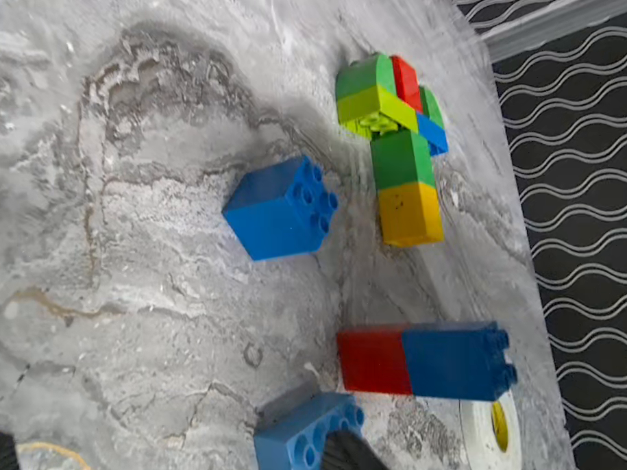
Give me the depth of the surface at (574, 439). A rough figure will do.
79 cm
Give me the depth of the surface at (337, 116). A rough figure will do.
35 cm
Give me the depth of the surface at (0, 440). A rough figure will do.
8 cm
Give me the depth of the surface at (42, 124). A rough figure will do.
15 cm
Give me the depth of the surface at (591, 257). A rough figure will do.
81 cm
